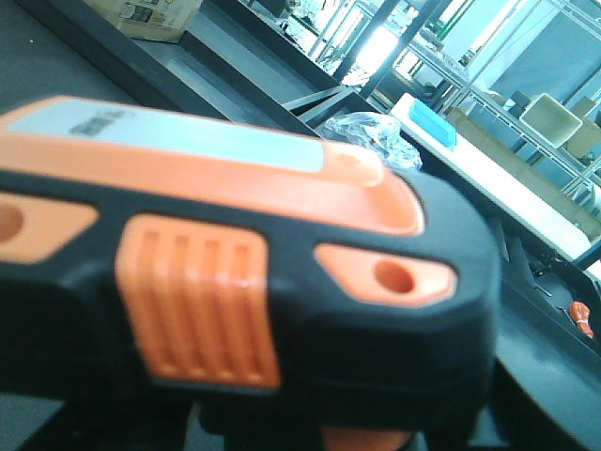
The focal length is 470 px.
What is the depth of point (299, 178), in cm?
7.3
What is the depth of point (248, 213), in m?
0.063
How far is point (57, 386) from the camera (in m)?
0.066
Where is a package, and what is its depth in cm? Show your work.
Position in the image: (374, 132)
Edges: (339, 116), (420, 158)
Size in the image = √((420 - 339)² + (158 - 116)²) = 91 px
Actual size ≈ 28.8 cm
Distance from the camera = focal length · actual size / size in the image = 470 · 28.8 / 91 = 148.7 cm
